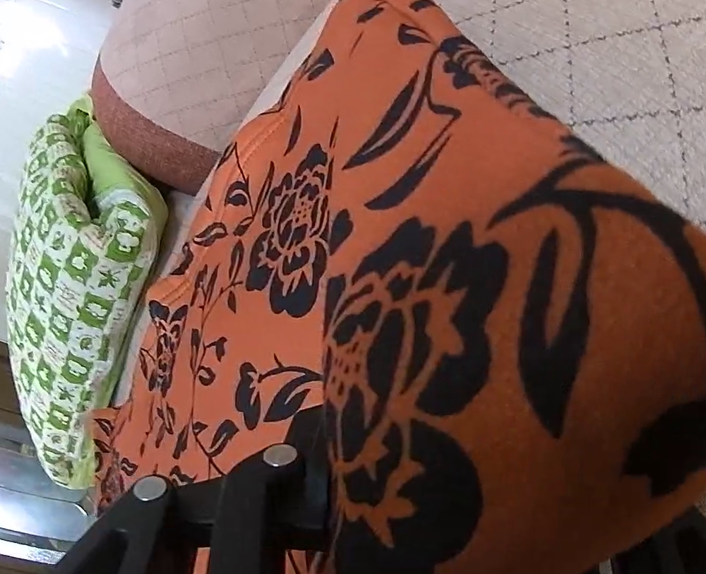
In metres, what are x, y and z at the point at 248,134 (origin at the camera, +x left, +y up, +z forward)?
(0.059, 0.083, 0.225)

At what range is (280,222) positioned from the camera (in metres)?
0.187

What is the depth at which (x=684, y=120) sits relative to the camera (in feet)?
0.269

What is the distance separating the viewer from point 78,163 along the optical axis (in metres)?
0.483

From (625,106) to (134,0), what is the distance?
1.690 feet

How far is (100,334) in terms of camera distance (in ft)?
1.465

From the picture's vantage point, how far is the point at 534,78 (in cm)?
12.6

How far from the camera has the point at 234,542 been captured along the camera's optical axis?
2.42 inches

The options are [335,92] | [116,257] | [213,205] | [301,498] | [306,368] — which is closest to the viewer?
[301,498]

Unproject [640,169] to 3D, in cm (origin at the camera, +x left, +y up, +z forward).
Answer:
(-7.4, 3.0, 9.1)

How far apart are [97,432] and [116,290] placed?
0.508 feet

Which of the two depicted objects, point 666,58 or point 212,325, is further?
point 212,325

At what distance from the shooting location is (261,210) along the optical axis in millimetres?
209

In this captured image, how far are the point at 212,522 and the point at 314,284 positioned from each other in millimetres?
98

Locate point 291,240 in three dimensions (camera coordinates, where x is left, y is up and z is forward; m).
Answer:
(0.025, 0.019, 0.176)

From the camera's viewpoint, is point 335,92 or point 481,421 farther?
point 335,92

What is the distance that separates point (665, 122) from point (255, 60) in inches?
15.95

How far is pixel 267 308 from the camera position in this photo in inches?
6.86

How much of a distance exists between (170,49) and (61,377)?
1.350 ft

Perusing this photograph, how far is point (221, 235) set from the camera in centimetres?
24.5

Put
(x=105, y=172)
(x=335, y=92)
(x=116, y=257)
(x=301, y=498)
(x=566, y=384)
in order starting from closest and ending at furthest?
(x=566, y=384) < (x=301, y=498) < (x=335, y=92) < (x=116, y=257) < (x=105, y=172)

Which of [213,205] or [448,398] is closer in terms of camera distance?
[448,398]

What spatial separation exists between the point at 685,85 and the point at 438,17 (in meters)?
0.081
